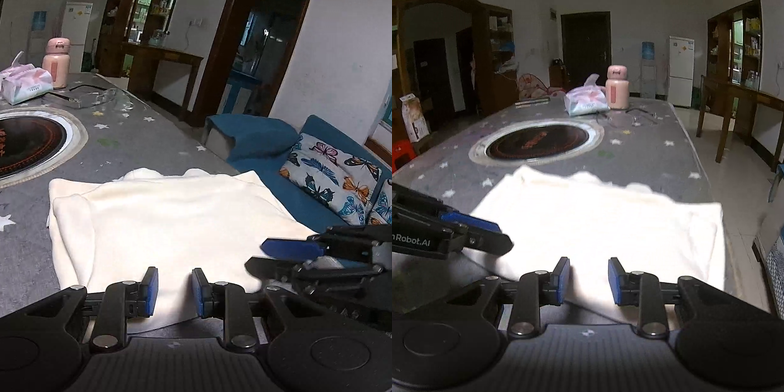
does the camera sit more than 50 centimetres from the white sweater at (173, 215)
no
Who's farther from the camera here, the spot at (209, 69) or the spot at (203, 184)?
Of the two, the spot at (209, 69) and the spot at (203, 184), the farther is the spot at (209, 69).
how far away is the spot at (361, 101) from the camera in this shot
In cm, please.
Relative to the camera, the spot at (361, 101) sits at a depth of 126.0 centimetres.
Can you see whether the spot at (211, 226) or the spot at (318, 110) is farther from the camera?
Of the spot at (211, 226) and the spot at (318, 110), the camera is farther from the spot at (318, 110).
